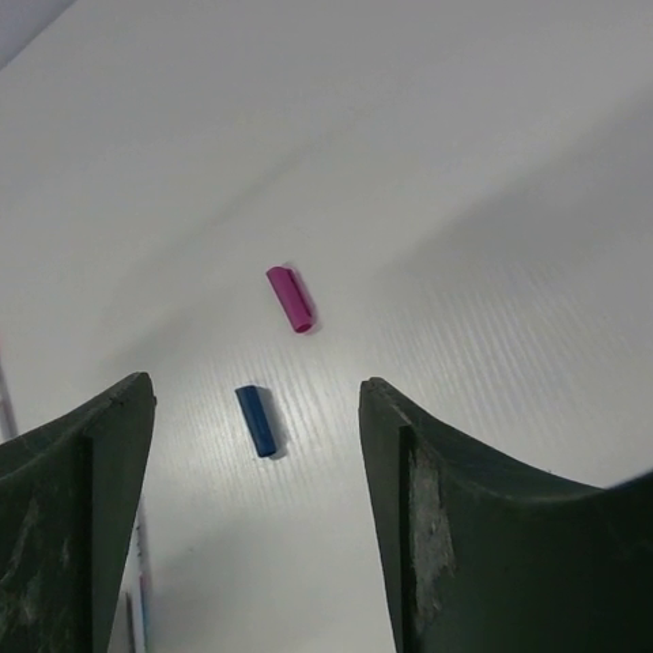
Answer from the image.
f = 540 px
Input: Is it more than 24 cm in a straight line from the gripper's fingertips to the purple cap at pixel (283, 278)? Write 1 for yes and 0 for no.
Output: 0
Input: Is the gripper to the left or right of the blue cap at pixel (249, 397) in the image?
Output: right
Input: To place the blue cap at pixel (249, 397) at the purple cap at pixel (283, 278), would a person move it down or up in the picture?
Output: up
